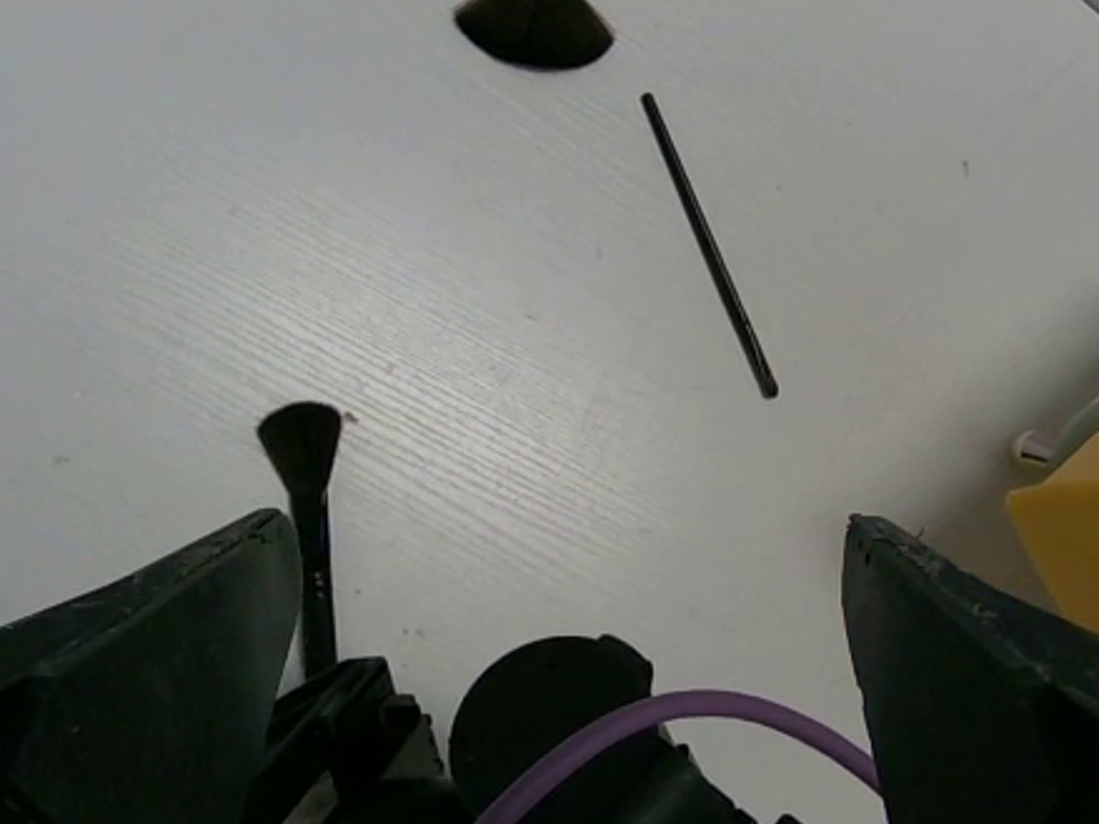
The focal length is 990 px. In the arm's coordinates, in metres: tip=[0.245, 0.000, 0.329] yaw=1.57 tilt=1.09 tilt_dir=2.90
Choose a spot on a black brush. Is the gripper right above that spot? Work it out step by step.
Black brush: pixel (529, 21)
Going straight down, the gripper lands at: (297, 561)
Offset right in the image: about 0.099 m
Offset up in the image: about 0.273 m
Image right, in the arm's axes = (cos(yaw), sin(yaw)) = (cos(1.57), sin(1.57)) = (0.001, 1.000)
Image up, in the arm's axes = (-sin(yaw), cos(yaw)) = (-1.000, 0.001)
Move = offset right * image right + offset up * image up = 0.099 * (0.001, 1.000) + 0.273 * (-1.000, 0.001) = (-0.273, 0.099) m
New position = tip + move = (0.245, 0.000) + (-0.273, 0.099) = (-0.028, 0.099) m
Length of the move = sqrt((-0.273)^2 + 0.099^2) = 0.290 m
Lined up (within 0.02 m)? 0.290 >= 0.02, so no
